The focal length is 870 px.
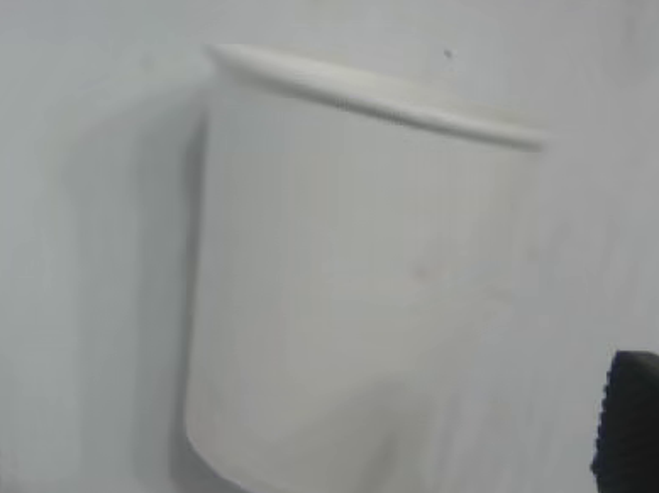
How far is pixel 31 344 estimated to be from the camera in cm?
22.0

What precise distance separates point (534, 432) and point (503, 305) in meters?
0.032

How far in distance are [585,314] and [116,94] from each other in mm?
127

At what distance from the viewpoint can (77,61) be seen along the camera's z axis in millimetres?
212

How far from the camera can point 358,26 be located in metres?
0.210

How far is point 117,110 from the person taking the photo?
213 mm

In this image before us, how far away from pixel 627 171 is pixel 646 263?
23 mm

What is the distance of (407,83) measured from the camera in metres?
0.211

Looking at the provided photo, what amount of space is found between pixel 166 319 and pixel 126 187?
1.36 inches

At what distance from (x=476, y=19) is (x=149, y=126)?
83mm

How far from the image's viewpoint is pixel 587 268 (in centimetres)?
21.5

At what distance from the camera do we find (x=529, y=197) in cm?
21.1

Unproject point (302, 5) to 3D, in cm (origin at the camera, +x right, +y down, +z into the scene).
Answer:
(-0.7, -5.8, 20.9)

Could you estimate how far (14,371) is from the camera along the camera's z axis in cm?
22.1

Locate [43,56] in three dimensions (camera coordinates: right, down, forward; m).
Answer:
(-0.070, -0.047, 0.212)

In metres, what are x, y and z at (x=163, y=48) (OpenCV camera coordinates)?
(-0.041, -0.048, 0.211)

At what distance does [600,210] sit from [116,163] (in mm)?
119

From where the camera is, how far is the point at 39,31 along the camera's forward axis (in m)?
0.211
